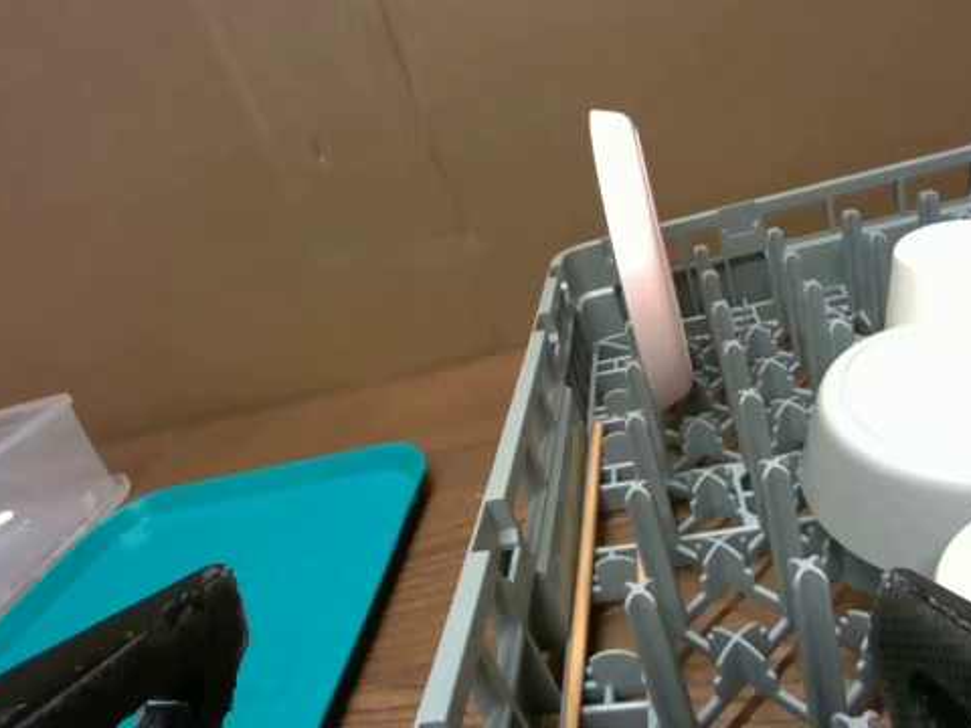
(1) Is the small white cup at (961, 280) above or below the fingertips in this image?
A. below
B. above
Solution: B.
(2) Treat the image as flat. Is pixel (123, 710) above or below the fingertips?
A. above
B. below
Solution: B.
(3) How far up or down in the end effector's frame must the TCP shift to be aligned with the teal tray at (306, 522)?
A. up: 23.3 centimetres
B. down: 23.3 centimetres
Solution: B.
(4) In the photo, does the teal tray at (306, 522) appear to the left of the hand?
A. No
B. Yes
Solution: B.
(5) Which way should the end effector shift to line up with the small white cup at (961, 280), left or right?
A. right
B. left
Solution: A.
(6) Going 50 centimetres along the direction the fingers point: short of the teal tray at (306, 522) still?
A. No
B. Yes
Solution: A.
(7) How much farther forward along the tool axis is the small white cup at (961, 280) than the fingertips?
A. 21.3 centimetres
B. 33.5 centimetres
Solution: A.
